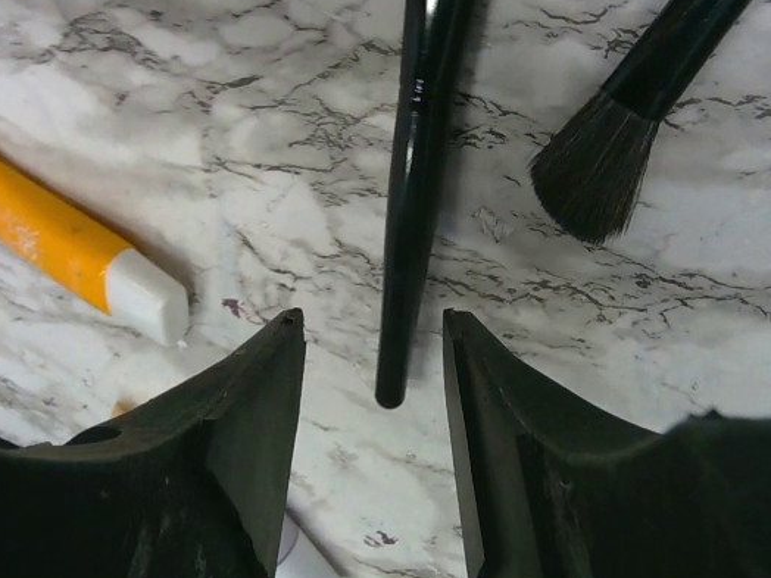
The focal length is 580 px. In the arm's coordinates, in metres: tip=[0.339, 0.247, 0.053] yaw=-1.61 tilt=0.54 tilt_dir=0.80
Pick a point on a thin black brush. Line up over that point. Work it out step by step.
Thin black brush: at (589, 171)
Where the gripper would land: (410, 281)
Error right in the picture ≈ 0.044 m
Error up in the picture ≈ 0.040 m
Picture right, in the arm's axes = (cos(yaw), sin(yaw)) = (cos(-1.61), sin(-1.61)) = (-0.039, -0.999)
Picture up, in the arm's axes = (-sin(yaw), cos(yaw)) = (0.999, -0.039)
Move = error right × picture right + error up × picture up = 0.044 × (-0.039, -0.999) + 0.040 × (0.999, -0.039) = (0.038, -0.046) m
Target = tip + move = (0.339, 0.247) + (0.038, -0.046) = (0.377, 0.201) m
Distance to move = √(0.038² + (-0.046)²) = 0.060 m
Lined up already (within 0.02 m)? 0.060 ≥ 0.02, so no
